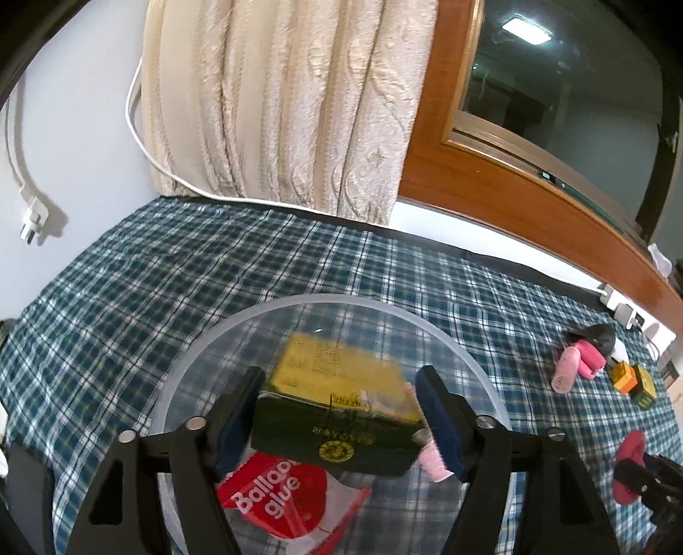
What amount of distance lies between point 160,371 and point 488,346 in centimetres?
31.1

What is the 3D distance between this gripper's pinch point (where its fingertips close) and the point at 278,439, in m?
0.055

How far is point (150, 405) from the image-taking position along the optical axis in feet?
0.473

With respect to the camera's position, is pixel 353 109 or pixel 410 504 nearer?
pixel 410 504

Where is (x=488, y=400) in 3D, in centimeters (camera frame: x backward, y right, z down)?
(-16.2, 10.7, 7.4)

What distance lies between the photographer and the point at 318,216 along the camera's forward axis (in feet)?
1.314

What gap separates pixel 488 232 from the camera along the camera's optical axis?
1.276ft

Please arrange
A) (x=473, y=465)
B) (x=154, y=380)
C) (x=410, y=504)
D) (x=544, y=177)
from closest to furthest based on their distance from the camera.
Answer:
(x=473, y=465)
(x=410, y=504)
(x=154, y=380)
(x=544, y=177)

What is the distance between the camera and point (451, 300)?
0.295m

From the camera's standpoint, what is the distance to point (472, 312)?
28.5 centimetres

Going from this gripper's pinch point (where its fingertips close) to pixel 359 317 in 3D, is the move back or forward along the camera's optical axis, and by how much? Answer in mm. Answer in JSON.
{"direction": "forward", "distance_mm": 86}

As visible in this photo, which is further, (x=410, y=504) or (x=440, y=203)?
(x=440, y=203)

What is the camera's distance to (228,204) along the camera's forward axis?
0.387 meters

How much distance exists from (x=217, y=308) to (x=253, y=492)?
170mm

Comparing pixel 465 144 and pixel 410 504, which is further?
pixel 465 144

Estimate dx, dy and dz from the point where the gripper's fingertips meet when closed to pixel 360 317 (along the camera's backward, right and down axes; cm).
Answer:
(-8.6, 1.4, -2.1)

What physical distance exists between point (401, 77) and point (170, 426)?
40.3 cm

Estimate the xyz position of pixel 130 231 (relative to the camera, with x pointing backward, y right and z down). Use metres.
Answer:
(-0.299, -0.332, -0.107)

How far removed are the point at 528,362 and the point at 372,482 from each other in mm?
219

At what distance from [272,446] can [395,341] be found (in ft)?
0.520

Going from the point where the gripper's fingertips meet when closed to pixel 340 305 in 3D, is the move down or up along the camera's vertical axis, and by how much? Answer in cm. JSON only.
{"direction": "up", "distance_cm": 3.1}

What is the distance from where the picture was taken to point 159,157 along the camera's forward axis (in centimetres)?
32.0

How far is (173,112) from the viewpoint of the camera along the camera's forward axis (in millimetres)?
256

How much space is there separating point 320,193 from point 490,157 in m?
0.271

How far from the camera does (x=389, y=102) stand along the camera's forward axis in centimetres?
25.7

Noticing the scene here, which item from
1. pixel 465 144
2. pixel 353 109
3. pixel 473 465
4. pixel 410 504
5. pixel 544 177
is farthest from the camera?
pixel 544 177

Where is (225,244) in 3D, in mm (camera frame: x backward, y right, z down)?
(-304, -150, -71)
